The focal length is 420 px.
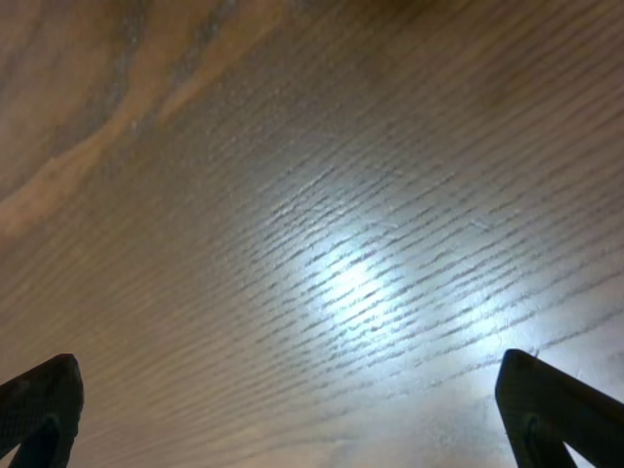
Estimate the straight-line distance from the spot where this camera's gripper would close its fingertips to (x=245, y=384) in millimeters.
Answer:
125

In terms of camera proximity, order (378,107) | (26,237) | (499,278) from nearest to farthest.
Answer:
(378,107)
(499,278)
(26,237)

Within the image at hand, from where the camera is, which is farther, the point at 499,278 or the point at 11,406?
the point at 499,278

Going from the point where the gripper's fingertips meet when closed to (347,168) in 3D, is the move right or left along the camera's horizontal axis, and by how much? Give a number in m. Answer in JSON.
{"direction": "right", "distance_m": 0.019}

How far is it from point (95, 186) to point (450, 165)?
141mm

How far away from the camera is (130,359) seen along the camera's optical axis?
0.700 ft

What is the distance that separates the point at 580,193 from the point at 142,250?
0.172 meters

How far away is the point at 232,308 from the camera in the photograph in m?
0.191

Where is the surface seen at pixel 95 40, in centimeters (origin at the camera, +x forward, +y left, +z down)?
(14.7, 7.8, -7.0)

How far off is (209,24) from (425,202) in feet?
0.323

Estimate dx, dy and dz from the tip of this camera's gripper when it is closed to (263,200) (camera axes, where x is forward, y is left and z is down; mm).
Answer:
(71, 13, -48)

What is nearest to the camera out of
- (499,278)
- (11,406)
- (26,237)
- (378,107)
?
(11,406)

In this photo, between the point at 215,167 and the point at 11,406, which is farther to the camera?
the point at 215,167

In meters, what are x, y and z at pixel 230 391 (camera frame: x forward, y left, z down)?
(0.214, 0.042, 0.081)

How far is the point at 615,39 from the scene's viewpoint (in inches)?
5.11

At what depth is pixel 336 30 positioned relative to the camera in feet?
0.449

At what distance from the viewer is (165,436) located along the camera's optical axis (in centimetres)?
23.6

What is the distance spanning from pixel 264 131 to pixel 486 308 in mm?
113

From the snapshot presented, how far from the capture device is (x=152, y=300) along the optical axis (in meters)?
0.195

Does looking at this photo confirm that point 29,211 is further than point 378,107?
Yes

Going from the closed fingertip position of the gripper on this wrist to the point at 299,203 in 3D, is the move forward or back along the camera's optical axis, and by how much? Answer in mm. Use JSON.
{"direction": "forward", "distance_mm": 70}

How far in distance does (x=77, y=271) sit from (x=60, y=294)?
20 millimetres

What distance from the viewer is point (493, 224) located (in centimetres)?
15.9

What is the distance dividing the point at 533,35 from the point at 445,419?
0.164 m

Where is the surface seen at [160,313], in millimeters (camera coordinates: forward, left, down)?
(198, 73, 38)

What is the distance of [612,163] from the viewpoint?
0.145m

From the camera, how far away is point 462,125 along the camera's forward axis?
145 millimetres
